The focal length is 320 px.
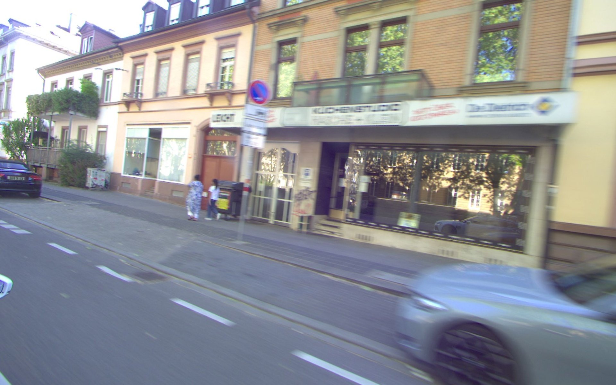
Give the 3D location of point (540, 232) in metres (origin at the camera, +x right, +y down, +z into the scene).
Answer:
(5.69, 0.75, 7.80)

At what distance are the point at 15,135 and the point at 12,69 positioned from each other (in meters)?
10.7

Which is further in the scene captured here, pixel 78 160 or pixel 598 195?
pixel 78 160

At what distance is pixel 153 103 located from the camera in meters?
16.8

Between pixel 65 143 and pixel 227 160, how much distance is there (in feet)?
41.0

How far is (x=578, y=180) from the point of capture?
7461 mm

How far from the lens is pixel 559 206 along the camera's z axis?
7.63 metres

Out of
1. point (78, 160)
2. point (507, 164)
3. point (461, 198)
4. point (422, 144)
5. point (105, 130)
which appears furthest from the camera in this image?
point (105, 130)

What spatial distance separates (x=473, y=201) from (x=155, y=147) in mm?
17141

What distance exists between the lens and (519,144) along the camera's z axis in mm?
8062

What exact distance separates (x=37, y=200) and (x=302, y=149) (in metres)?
10.7

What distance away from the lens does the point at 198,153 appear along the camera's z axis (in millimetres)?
14815

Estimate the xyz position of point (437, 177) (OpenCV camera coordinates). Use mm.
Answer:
(4932, -893, 12228)

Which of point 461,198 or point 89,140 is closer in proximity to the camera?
point 461,198

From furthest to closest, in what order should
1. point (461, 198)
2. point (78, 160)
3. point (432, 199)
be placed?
point (78, 160)
point (461, 198)
point (432, 199)

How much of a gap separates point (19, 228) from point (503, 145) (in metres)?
12.0

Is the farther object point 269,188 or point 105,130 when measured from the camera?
point 105,130

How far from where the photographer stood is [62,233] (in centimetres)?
754

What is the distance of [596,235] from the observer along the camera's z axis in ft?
23.7

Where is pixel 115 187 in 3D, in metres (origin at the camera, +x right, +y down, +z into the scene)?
(-11.32, -0.77, 18.43)

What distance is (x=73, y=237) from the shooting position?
721 centimetres

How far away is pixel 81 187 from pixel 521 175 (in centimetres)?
2106

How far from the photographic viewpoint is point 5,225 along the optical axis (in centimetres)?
765
